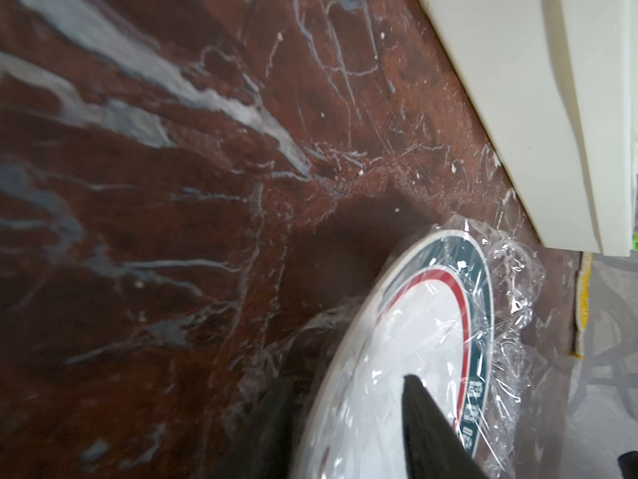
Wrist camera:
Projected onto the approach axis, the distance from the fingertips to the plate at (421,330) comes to 1.7 in.
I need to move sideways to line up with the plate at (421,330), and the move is 1.6 in right.
